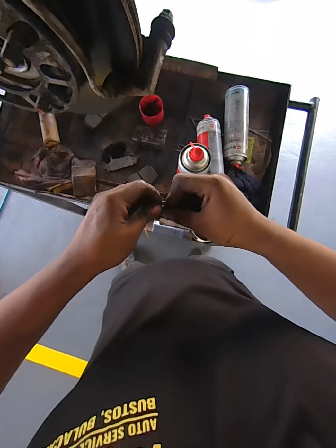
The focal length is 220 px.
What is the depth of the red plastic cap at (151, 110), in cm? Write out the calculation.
Edges: (151, 94), (151, 126)
Physical size: about 9.0 cm
Size in pixels = 126 - 94 = 32 px
Distance = focal length * physical size / size in pixels = 220 * 9.0 / 32 = 61.9 cm
